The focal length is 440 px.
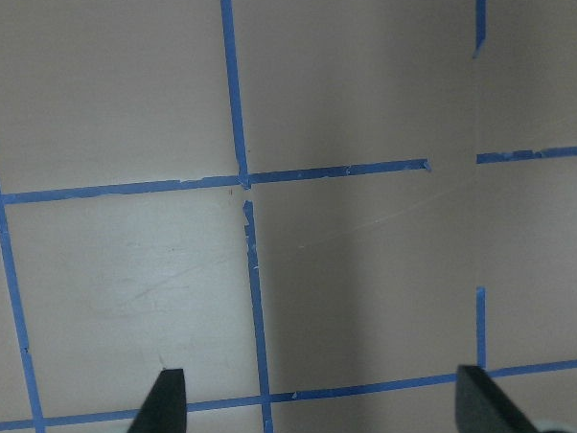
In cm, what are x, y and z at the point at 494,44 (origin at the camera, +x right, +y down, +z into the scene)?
(20.2, -16.9, 43.9)

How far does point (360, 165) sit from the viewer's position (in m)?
0.448

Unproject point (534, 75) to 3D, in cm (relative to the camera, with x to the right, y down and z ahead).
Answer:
(24.6, -14.1, 44.7)

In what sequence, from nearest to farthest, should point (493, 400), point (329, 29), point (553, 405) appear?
point (493, 400) → point (329, 29) → point (553, 405)

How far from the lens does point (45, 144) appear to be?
16.63 inches

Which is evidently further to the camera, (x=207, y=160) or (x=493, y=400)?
(x=207, y=160)

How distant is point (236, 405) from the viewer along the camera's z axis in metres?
0.482

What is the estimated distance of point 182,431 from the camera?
5.53 inches

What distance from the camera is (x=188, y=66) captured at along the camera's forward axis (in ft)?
1.380

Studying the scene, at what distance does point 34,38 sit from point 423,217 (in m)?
0.413

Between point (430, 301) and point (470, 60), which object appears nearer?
point (470, 60)

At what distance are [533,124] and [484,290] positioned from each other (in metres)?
0.180

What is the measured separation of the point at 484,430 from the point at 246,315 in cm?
35.9

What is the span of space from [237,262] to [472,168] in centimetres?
25.9

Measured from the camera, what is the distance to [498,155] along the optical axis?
457 mm

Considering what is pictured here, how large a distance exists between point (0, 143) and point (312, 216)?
30.9 cm

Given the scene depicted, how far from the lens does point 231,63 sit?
1.389ft

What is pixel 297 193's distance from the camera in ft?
1.471

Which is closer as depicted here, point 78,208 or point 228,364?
point 78,208

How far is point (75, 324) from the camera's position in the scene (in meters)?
0.454

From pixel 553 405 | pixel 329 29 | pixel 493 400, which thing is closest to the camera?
pixel 493 400

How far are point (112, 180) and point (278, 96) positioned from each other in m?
0.182

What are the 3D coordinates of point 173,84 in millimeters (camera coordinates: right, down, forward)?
(-110, -126, 422)
